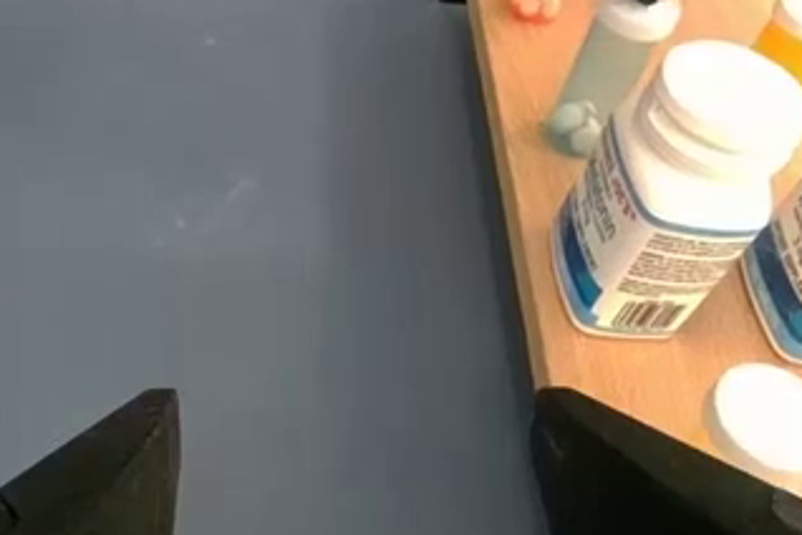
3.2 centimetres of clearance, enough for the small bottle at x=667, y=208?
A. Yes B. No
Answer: B
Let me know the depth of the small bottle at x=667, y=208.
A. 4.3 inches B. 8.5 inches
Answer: B
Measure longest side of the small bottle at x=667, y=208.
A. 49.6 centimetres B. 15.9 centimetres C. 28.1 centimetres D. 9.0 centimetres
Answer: D
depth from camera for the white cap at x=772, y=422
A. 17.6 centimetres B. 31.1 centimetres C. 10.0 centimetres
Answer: A
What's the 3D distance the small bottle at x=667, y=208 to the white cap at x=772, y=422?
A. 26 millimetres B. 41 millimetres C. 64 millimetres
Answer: C
